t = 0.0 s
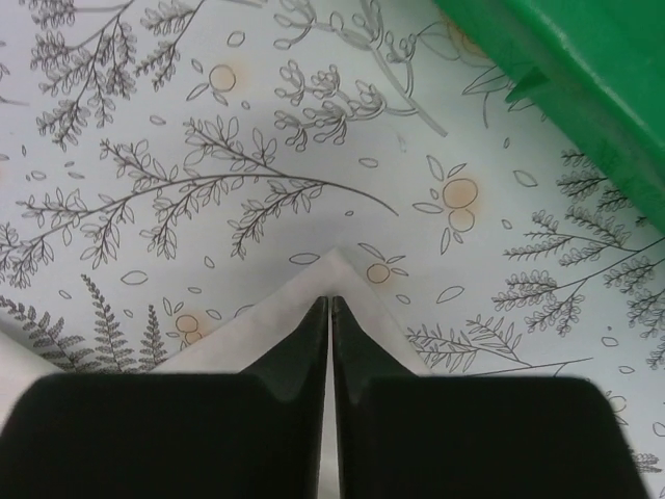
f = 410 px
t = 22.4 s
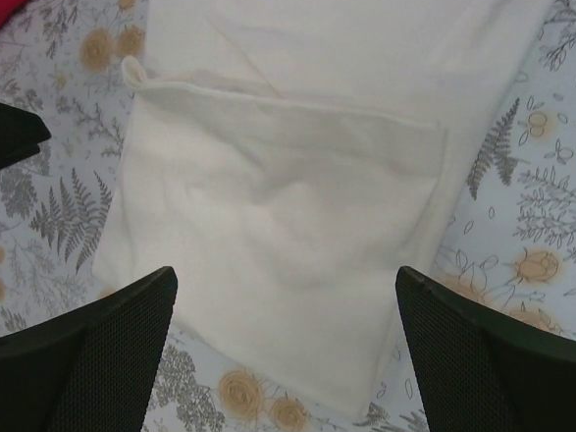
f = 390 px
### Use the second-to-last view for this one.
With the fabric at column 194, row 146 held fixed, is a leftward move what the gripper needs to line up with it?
Yep

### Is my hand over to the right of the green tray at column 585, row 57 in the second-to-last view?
Nope

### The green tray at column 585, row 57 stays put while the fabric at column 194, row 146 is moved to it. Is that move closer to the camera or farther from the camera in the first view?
closer

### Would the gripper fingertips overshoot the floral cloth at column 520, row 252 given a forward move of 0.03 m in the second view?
Nope

